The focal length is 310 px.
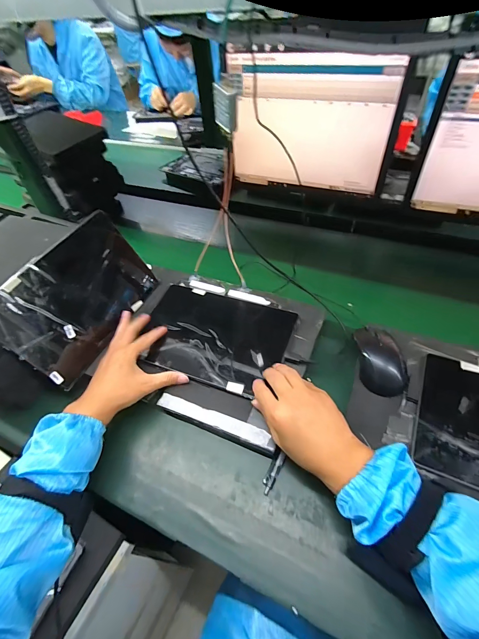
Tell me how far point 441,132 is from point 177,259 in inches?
27.83

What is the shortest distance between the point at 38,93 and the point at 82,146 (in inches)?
48.79

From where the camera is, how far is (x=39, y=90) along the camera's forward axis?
59.20 inches

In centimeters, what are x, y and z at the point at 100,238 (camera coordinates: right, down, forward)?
(-23.4, -13.7, 52.4)

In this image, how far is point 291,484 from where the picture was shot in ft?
1.32

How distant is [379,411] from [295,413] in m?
0.14

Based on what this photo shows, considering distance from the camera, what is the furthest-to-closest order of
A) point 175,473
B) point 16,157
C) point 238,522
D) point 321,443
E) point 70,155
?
point 70,155 → point 16,157 → point 175,473 → point 238,522 → point 321,443

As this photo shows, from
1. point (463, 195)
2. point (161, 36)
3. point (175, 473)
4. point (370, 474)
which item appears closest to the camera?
point (370, 474)

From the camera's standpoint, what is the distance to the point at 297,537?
364mm

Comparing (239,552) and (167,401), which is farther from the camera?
(167,401)

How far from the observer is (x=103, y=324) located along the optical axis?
0.56 metres

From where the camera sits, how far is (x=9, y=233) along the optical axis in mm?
576

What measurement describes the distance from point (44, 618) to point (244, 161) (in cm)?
87.8

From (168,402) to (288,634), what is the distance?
13.78 inches

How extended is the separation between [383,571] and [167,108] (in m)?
1.62

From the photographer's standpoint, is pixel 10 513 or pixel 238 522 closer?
pixel 10 513

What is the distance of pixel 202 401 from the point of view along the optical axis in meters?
0.45

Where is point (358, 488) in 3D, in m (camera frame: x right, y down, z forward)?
(0.120, 0.170, 0.314)

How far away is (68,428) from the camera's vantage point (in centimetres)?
37.0

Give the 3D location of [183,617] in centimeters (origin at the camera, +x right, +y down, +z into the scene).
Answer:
(-14.9, 78.6, 82.0)

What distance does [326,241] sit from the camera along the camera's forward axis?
86.5 centimetres

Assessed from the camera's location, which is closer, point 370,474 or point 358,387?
point 370,474

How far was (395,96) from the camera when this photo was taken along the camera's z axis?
1.779 ft
